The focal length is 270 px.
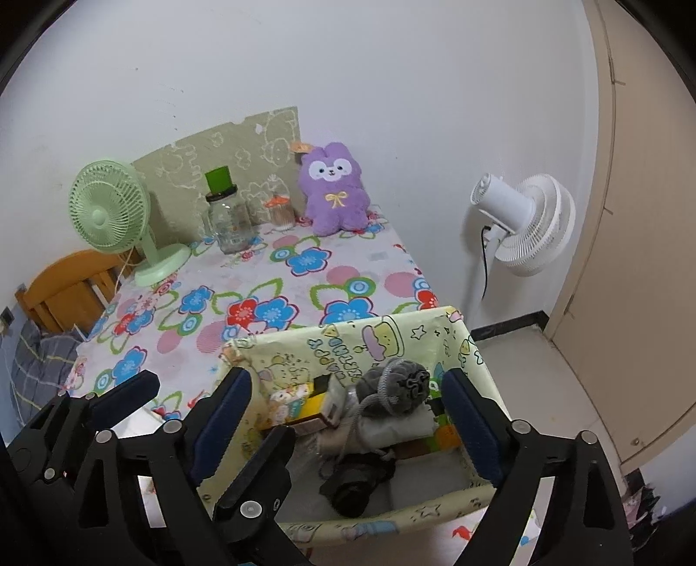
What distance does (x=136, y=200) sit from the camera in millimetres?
376

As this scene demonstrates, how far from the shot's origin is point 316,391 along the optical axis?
208 mm

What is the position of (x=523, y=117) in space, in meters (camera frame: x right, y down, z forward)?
(0.523, -0.535, 0.524)

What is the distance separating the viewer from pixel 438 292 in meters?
0.895

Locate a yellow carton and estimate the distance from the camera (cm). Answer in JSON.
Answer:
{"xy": [299, 409], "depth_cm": 19.3}

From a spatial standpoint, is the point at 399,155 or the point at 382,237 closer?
the point at 382,237

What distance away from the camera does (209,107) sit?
44.6 centimetres

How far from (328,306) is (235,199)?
12.49 inches

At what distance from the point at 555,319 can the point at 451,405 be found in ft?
4.383

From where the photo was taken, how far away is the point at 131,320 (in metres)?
0.411

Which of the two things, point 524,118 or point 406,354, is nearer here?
point 406,354

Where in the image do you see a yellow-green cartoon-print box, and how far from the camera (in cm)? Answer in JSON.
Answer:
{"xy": [348, 344], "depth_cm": 21.6}

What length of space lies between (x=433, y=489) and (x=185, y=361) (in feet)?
1.116

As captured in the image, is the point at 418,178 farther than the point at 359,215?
Yes

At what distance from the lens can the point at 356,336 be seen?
21.2cm

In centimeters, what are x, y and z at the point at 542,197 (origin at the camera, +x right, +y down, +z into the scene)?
(47.5, -24.4, 48.6)

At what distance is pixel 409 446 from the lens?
0.184 meters

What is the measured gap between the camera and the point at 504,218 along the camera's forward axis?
0.546 meters
